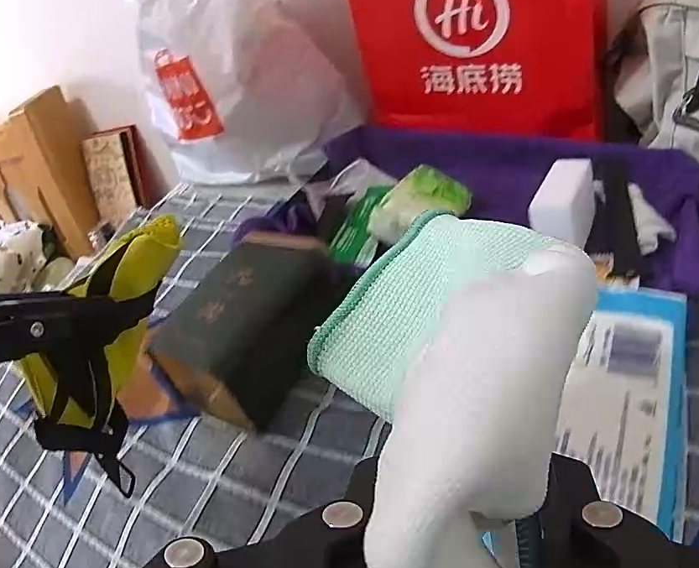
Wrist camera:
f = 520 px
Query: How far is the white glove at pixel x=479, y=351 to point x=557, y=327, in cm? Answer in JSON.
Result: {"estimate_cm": 1.6}
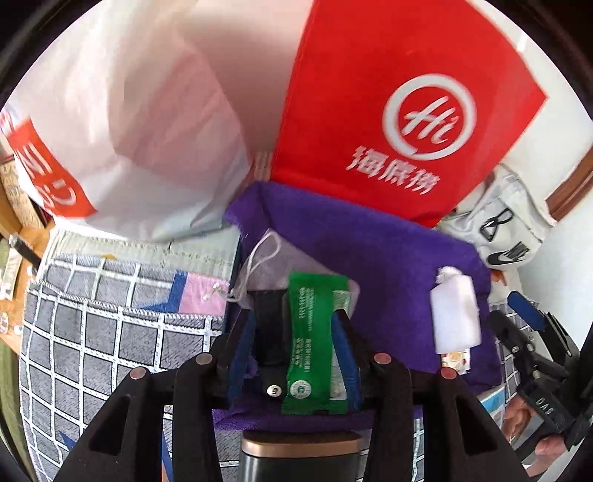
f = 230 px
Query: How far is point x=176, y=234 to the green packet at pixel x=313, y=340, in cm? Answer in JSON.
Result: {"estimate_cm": 14.9}
